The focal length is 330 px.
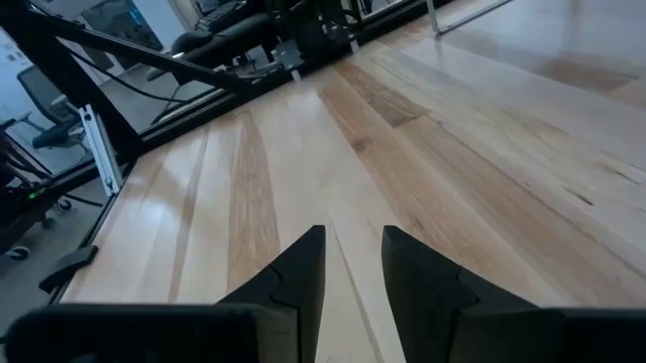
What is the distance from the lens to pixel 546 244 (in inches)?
6.74

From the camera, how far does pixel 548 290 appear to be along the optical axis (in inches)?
6.06

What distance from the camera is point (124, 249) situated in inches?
13.38

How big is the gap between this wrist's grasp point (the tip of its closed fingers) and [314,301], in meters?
0.036

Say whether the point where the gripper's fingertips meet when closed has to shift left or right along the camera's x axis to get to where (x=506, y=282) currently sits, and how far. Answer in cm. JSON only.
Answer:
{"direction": "right", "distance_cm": 8.1}

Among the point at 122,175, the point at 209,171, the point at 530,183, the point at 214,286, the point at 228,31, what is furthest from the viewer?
the point at 228,31

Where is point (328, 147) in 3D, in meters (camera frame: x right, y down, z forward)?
(0.003, -0.038, 0.337)

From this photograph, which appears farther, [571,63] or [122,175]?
[122,175]

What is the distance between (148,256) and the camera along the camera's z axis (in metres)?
0.312

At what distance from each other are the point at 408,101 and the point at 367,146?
80mm

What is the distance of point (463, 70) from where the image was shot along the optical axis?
350 millimetres

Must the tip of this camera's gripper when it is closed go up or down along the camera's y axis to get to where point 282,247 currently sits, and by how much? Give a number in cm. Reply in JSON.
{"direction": "down", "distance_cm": 3.0}

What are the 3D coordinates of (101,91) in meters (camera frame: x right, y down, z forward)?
(-0.356, -0.148, 0.516)

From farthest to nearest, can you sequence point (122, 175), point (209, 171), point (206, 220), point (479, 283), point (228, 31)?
point (228, 31), point (122, 175), point (209, 171), point (206, 220), point (479, 283)

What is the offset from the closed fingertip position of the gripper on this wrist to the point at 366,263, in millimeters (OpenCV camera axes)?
(16, 32, 98)

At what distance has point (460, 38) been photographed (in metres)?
0.415

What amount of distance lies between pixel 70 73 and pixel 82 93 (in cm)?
3.1

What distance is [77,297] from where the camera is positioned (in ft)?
0.999

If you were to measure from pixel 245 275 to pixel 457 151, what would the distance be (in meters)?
0.187

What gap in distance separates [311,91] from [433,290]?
44.4 cm

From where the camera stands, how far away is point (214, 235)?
0.976 feet

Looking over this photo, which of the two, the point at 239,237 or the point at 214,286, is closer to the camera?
the point at 214,286

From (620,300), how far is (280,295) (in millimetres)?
159

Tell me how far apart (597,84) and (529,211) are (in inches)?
5.64

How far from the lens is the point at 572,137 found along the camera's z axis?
8.65 inches

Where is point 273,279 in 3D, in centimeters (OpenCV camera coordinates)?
(-1.1, 2.0, 6.8)

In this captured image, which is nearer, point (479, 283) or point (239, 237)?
point (479, 283)
